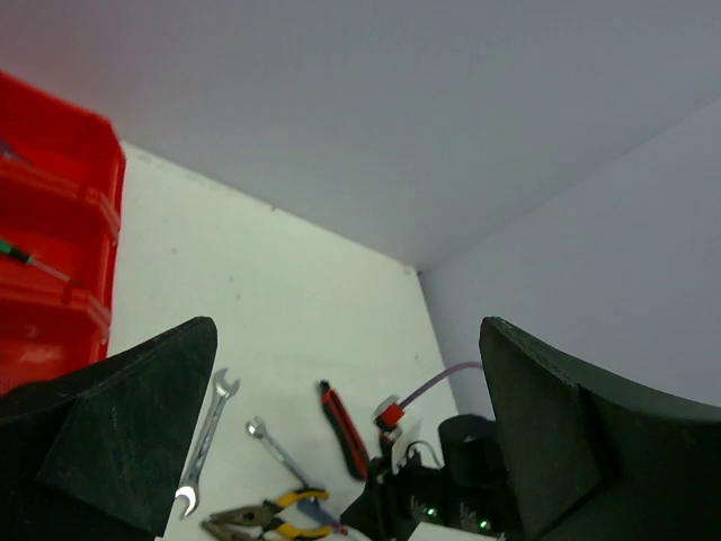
**Question:** So how far is the spot at (122, 91) from the spot at (438, 142)? (Unit: cm)
**Answer:** 47.1 cm

**Question:** So how far is the green-handled screwdriver located at (24, 257) from the spot at (430, 373)? (Unit: cm)
**Answer:** 71.6 cm

**Question:** So how far is the spot at (560, 401) from the spot at (119, 453)? (Unit: cm)
**Answer:** 9.2 cm

**Question:** So how far is the spot at (434, 248) from the spot at (477, 322)? (Unit: cm)
**Answer:** 19.4 cm

**Question:** distance camera the green-handled screwdriver located at (24, 257)
(Unit: cm)
**Answer:** 43.5 cm

**Question:** How far away from the viewer does the spot at (119, 453) sit? (Unit: cm)
**Answer:** 9.2 cm

**Question:** is the spot at (122, 91) behind the spot at (430, 373) depth-wise
(yes/no)
**Answer:** No

